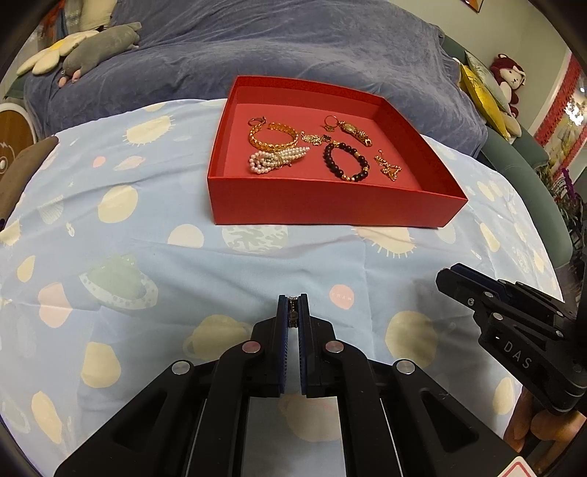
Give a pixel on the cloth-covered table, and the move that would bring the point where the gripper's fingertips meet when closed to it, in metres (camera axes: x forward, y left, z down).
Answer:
(147,257), offset (0.007, 0.105, -0.027)

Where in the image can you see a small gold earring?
(292, 312)

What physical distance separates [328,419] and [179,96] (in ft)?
2.782

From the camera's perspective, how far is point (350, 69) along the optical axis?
1.974 ft

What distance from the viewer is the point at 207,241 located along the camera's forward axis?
16.2 cm

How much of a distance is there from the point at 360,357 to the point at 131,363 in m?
0.134

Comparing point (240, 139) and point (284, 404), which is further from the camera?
point (240, 139)

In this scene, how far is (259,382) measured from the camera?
0.204 feet

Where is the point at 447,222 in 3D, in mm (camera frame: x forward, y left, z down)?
(210, -168, -26)

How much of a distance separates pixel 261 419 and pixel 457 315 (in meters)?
0.188

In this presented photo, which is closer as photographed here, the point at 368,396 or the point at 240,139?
the point at 368,396

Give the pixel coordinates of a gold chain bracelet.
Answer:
(273, 138)

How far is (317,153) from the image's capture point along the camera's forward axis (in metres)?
0.245

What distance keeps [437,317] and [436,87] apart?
119.9cm

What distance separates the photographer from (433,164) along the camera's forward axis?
223mm

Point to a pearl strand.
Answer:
(275, 160)

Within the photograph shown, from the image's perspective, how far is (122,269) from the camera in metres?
0.127

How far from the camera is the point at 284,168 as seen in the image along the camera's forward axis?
22.0 centimetres

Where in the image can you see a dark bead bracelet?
(347,161)

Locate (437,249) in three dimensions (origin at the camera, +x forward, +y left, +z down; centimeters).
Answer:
(20.5, -15.0, 0.3)

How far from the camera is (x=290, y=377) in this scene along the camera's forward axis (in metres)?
0.123

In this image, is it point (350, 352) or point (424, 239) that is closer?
point (350, 352)

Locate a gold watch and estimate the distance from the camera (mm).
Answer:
(356, 132), 279 mm
